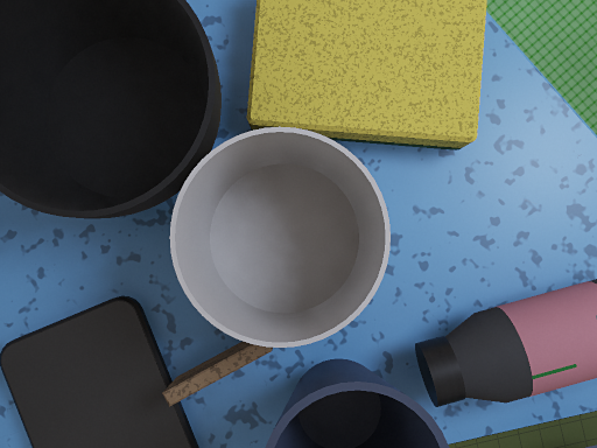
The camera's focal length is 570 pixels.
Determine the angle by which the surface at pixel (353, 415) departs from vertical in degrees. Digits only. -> 90
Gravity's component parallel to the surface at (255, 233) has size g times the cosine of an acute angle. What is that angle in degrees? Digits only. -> 90
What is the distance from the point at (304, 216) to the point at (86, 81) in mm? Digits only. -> 130
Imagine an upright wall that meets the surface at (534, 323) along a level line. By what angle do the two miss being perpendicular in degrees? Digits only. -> 39
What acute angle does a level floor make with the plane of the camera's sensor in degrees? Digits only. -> 2
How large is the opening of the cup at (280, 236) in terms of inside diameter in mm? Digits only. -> 81
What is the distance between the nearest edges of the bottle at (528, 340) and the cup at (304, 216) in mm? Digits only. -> 39
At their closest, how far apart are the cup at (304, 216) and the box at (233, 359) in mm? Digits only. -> 4
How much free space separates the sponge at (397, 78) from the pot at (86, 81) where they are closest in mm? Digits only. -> 12
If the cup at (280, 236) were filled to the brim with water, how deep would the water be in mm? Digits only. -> 67
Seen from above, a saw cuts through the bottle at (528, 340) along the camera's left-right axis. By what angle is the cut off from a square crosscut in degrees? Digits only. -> 74
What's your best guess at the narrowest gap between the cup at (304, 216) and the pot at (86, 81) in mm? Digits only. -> 5
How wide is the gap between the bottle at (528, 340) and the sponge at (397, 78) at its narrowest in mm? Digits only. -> 78
